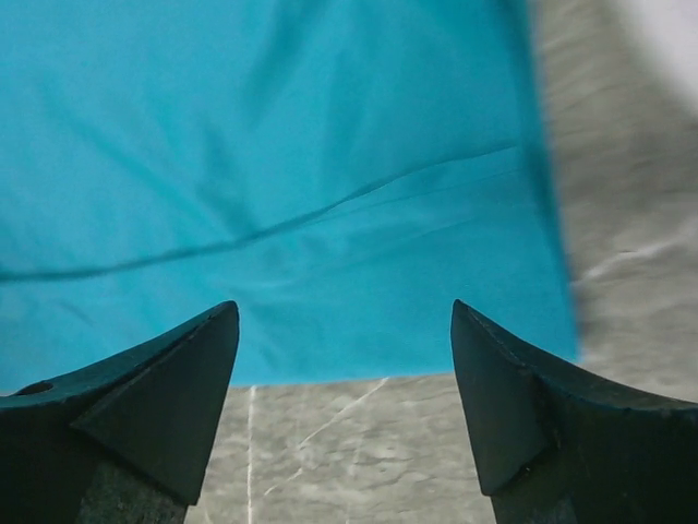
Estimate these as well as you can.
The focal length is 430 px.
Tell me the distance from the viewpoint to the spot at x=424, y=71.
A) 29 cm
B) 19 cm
B
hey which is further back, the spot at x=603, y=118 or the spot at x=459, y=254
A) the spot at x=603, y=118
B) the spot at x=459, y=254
B
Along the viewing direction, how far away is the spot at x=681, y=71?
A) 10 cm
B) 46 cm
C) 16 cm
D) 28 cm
C
